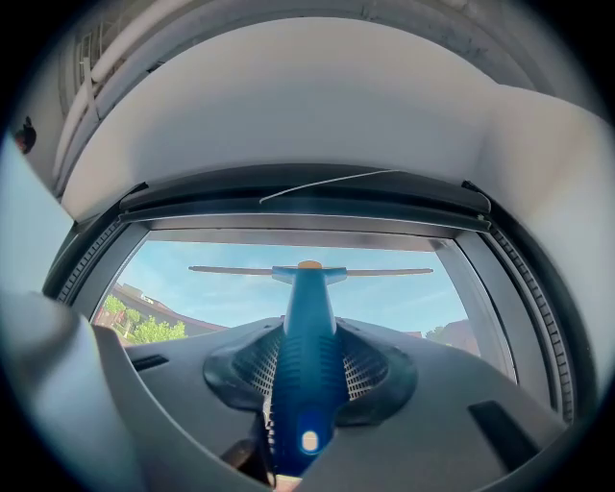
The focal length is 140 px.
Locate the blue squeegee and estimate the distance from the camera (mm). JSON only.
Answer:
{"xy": [308, 327], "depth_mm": 94}

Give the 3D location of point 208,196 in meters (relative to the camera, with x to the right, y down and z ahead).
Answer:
(-0.144, -0.073, 0.175)

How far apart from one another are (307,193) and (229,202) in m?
0.10

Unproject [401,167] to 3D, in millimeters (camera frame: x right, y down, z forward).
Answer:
(183, -160, 239)

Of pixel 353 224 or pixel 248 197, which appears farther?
pixel 353 224

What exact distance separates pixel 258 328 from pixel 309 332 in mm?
35

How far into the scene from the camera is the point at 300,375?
6.5 centimetres

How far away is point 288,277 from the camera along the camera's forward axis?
0.14 metres

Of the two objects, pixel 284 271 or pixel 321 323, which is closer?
pixel 321 323

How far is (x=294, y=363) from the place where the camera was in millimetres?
72

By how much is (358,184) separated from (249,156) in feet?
0.71

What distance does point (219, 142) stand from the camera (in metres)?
0.22

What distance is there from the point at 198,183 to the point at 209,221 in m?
0.08

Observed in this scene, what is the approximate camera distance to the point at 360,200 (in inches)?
6.52

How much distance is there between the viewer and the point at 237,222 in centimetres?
24.2

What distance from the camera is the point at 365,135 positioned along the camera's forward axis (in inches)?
8.10

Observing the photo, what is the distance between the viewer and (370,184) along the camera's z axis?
16.7 centimetres

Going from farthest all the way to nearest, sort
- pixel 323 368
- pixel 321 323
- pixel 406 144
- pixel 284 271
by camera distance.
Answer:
pixel 406 144 > pixel 284 271 > pixel 321 323 > pixel 323 368
